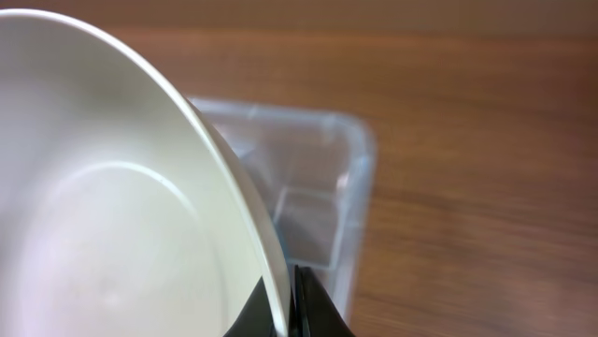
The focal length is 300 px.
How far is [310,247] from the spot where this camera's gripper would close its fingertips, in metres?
0.219

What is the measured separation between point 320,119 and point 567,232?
259mm

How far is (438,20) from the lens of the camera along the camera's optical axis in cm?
38.0

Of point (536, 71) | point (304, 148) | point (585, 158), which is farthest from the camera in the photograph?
point (536, 71)

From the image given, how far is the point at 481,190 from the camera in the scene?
12.05 inches

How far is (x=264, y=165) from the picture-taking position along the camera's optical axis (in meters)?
0.298

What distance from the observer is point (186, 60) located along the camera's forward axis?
450 millimetres

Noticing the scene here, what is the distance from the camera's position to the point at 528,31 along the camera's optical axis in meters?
0.364

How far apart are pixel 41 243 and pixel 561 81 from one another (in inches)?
19.12

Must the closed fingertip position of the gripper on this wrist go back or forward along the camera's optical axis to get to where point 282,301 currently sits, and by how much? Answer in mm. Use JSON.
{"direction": "back", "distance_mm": 28}

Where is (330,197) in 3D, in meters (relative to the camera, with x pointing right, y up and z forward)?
(0.036, -0.033, 0.325)

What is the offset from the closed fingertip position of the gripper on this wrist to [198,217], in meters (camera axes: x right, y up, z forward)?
(-0.040, 0.014, 0.029)

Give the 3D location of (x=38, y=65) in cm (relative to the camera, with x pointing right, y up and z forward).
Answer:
(-10.4, 4.1, 12.1)

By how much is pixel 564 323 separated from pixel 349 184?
0.758ft

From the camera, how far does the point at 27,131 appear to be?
0.134 m

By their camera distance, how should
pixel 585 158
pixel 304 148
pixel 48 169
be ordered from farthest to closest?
pixel 585 158
pixel 304 148
pixel 48 169

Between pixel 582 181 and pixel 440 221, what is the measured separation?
0.471 ft

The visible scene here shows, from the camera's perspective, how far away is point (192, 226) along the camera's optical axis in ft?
0.407

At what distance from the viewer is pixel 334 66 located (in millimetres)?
401

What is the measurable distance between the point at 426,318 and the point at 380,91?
9.94 inches

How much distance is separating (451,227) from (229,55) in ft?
1.190

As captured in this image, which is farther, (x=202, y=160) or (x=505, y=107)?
(x=505, y=107)

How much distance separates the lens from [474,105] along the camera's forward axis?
346 mm

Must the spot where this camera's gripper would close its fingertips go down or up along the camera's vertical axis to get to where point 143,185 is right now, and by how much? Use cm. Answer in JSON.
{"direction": "up", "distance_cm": 2.7}

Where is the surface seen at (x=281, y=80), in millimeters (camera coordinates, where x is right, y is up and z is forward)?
(-19, 117, 406)

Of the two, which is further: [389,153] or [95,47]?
[389,153]
